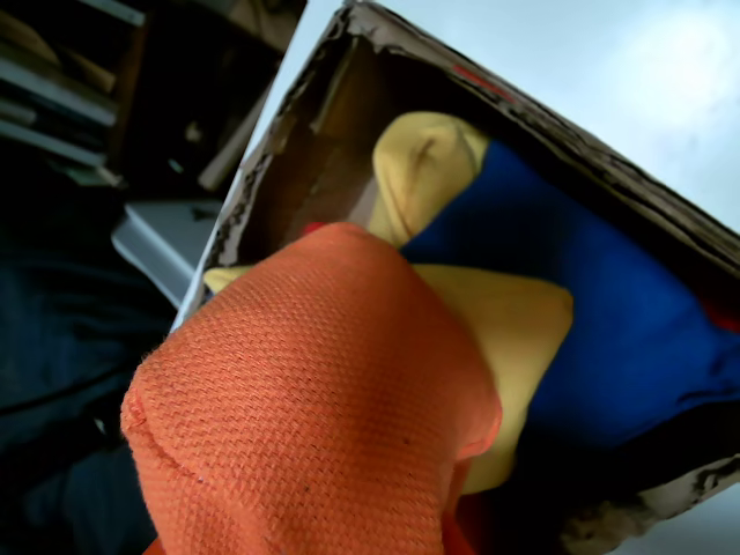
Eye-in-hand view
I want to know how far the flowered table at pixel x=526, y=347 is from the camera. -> No flowered table in view, so I can't say.
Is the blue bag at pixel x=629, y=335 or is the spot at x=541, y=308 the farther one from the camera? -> That would be the blue bag at pixel x=629, y=335.
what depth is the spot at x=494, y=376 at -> It's 9.1 centimetres away.
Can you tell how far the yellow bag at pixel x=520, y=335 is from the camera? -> That's 8.8 centimetres.
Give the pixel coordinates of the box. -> x=578, y=149
